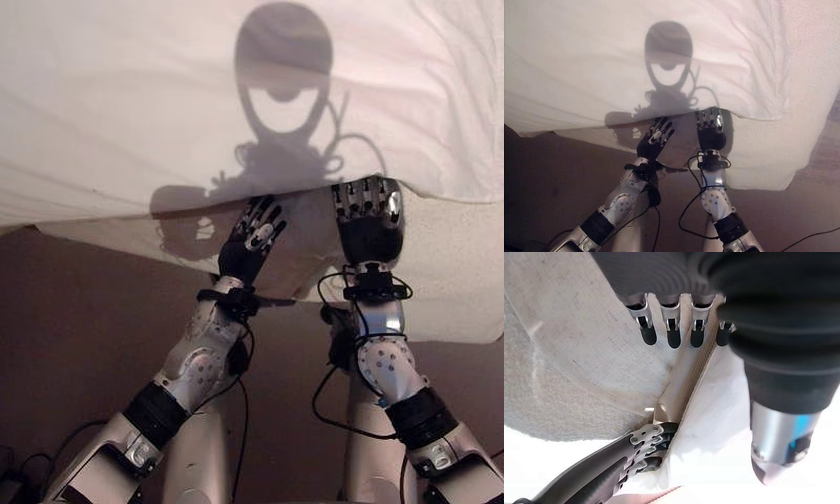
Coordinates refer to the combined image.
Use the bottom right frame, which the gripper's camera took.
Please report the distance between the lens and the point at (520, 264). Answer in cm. 12.5 centimetres
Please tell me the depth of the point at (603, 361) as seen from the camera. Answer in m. 0.168 metres
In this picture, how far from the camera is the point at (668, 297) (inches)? 4.5 inches
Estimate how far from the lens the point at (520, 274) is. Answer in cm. 12.7 centimetres
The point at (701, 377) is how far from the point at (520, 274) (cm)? 18.0 centimetres
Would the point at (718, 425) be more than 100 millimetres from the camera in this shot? yes
